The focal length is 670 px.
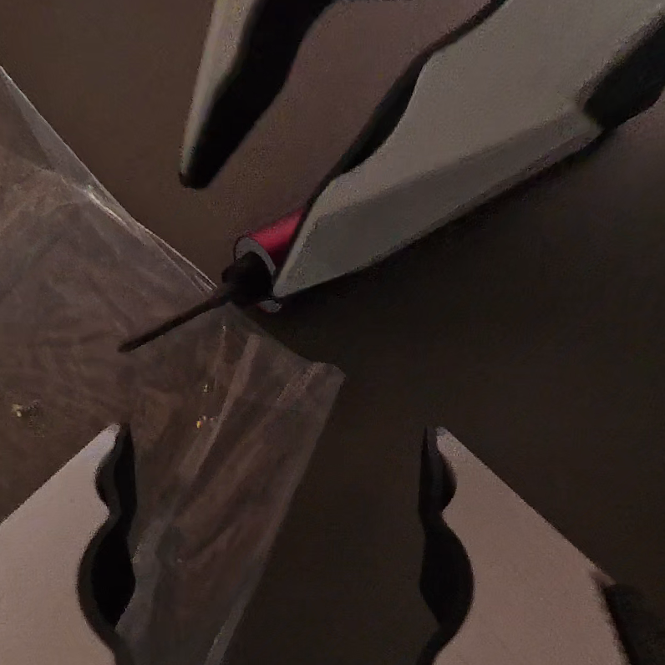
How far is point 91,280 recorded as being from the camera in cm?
16.5

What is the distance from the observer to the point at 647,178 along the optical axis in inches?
9.97

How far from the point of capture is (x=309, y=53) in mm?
223

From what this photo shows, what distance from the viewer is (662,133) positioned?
0.266 metres

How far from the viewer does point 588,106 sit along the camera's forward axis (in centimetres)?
10.7
